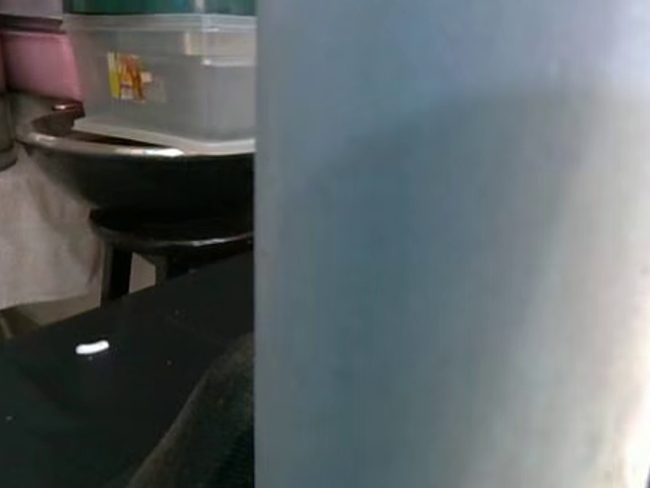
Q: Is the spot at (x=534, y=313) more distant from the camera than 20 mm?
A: yes
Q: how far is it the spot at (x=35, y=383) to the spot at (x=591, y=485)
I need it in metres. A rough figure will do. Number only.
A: 0.31
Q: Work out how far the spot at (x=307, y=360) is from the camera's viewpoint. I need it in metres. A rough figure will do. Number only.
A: 0.06
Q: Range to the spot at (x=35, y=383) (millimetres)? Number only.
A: 313
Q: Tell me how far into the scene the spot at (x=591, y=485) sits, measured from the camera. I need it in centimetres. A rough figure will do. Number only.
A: 6
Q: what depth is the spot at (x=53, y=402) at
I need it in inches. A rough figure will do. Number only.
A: 12
